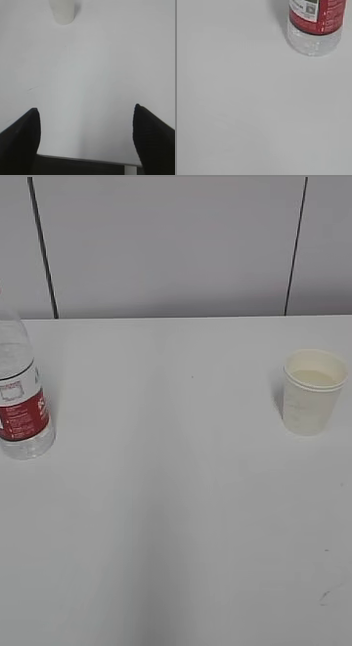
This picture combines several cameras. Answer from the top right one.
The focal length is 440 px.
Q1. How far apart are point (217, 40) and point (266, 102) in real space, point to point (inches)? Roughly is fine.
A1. It's about 4 in.

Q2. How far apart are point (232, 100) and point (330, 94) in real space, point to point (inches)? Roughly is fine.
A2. It's about 4 in.

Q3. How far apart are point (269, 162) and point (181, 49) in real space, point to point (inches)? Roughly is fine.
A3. It's about 7 in.

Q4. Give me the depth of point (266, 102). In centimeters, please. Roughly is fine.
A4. I'd say 46 cm.

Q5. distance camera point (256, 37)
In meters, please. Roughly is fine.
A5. About 0.53 m.

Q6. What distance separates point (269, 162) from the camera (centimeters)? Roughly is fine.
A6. Looks like 41 cm.

